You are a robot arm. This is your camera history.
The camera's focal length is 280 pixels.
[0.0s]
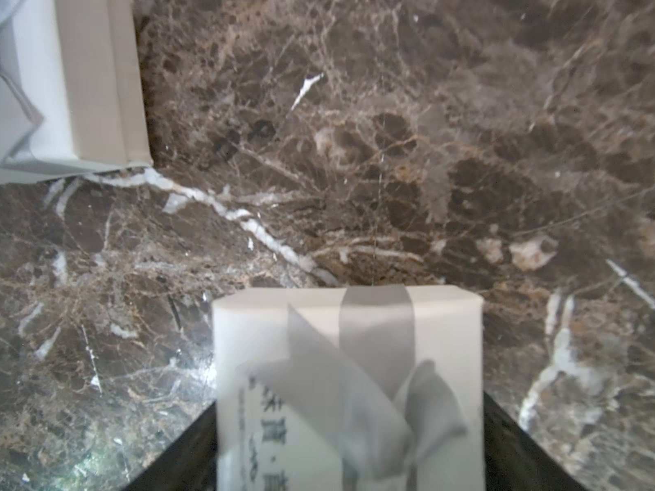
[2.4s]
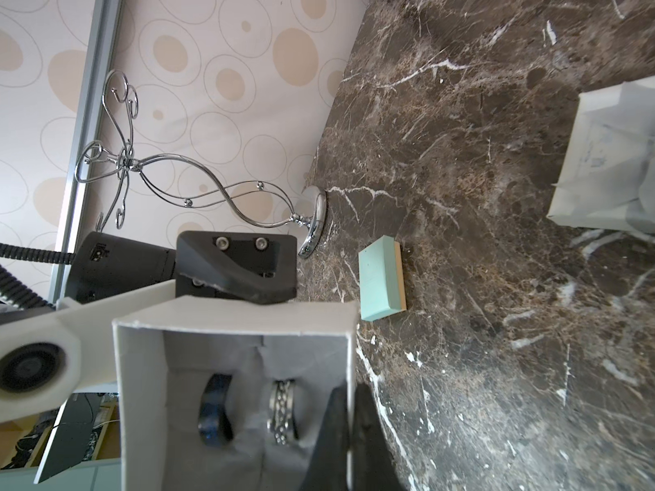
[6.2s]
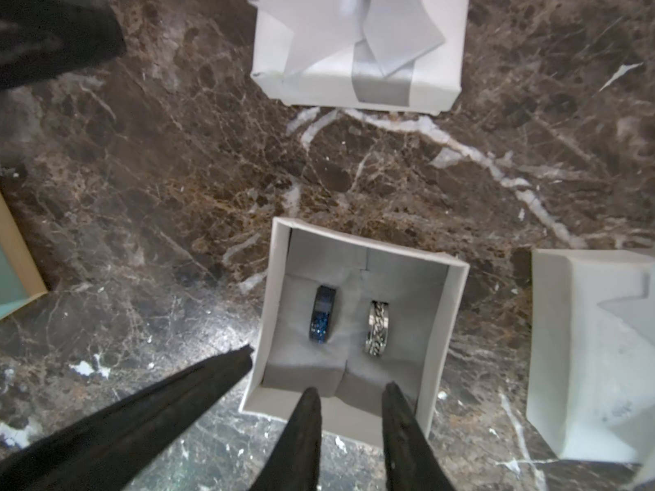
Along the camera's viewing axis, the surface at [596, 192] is four inches out.
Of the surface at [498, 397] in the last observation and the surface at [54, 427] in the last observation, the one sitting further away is the surface at [54, 427] in the last observation.
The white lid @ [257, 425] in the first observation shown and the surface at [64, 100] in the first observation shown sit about five inches from each other.
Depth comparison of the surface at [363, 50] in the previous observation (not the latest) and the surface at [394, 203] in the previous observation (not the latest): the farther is the surface at [363, 50] in the previous observation (not the latest).
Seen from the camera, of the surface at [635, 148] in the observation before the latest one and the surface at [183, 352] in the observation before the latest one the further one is the surface at [635, 148] in the observation before the latest one.
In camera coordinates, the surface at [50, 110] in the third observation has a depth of six inches.
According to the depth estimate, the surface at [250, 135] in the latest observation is five inches from the camera.
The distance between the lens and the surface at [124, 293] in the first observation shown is six inches.
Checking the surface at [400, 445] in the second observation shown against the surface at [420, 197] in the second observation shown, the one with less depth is the surface at [400, 445] in the second observation shown.
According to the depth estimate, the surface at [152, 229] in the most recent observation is six inches from the camera.
